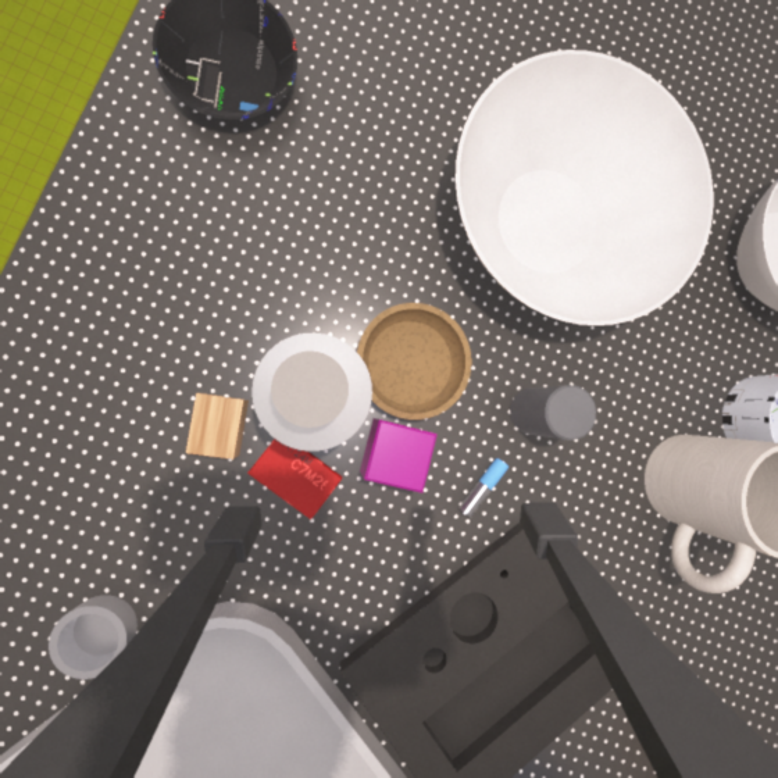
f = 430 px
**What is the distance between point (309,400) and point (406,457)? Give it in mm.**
109 millimetres.

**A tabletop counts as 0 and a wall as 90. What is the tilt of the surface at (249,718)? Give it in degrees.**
0°.

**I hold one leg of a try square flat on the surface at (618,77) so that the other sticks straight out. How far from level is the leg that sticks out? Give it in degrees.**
25°.

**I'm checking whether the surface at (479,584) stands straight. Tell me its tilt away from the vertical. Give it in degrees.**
90°.

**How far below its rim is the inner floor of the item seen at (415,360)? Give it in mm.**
15 millimetres.

